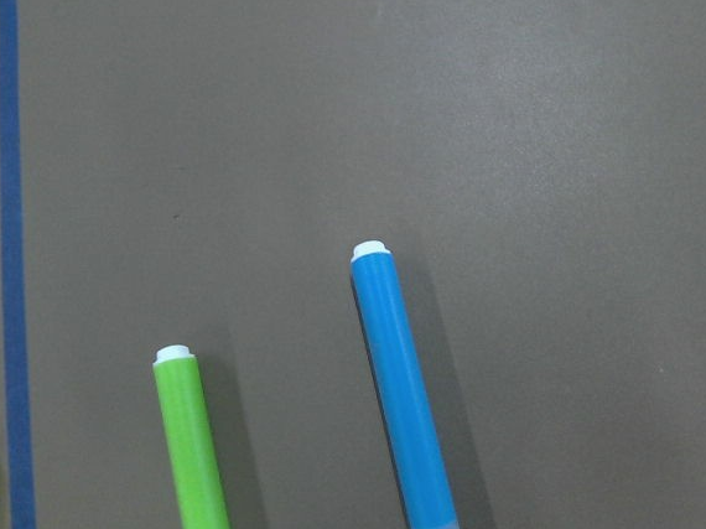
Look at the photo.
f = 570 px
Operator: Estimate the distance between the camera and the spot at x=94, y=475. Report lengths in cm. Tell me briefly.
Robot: About 21.8 centimeters.
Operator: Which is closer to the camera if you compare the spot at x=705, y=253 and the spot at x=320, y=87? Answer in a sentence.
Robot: That would be the spot at x=705, y=253.
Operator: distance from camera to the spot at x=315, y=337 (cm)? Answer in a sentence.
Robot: I'd estimate 21.7 centimeters.
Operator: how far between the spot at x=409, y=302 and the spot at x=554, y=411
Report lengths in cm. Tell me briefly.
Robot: 6.3 centimeters or so.
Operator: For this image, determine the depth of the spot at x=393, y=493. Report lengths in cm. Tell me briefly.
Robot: Depth: 19.8 centimeters.
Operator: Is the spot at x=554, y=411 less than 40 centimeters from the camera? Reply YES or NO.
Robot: YES
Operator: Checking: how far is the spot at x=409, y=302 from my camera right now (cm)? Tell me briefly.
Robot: Approximately 21.4 centimeters.
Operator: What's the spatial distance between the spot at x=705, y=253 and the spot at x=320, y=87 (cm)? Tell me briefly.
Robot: approx 16.2 centimeters
